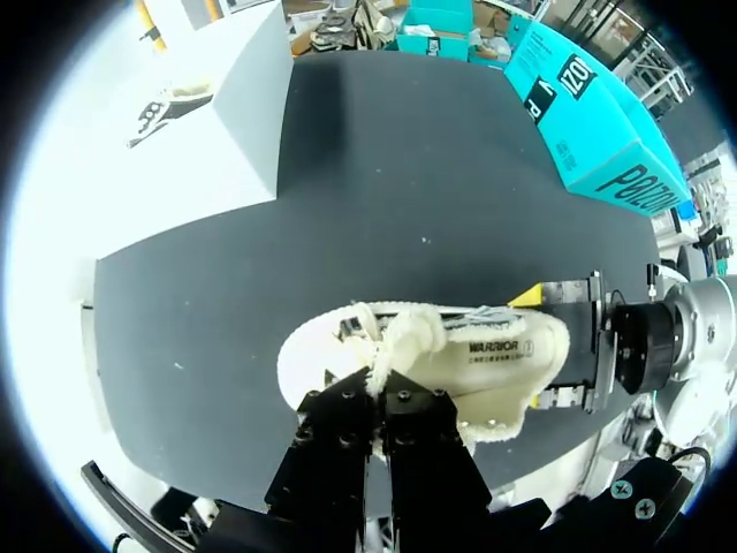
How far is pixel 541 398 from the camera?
0.172 m

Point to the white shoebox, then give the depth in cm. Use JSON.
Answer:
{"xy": [213, 138], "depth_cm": 11.1}

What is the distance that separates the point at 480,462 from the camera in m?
0.203

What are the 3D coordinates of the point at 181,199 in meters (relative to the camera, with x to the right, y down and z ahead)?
(-0.183, -0.079, 0.166)

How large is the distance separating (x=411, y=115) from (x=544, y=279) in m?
0.258

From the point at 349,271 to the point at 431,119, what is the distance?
22.3 centimetres

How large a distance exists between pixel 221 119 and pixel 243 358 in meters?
0.208

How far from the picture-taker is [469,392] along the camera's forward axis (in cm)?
18.5

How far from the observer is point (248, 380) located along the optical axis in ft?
0.673

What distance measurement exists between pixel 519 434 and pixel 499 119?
1.398ft

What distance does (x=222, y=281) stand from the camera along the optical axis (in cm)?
21.7

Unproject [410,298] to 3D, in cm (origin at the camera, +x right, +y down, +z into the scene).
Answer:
(3.3, 1.5, 22.5)

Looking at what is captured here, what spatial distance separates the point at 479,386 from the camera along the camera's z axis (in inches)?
7.29

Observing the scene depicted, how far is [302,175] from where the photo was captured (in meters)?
0.236

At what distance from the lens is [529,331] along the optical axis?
19.2 cm

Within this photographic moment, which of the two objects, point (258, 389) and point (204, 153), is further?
point (258, 389)

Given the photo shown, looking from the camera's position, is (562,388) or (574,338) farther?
(574,338)

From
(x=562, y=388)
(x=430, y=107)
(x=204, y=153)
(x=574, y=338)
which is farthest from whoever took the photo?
(x=430, y=107)
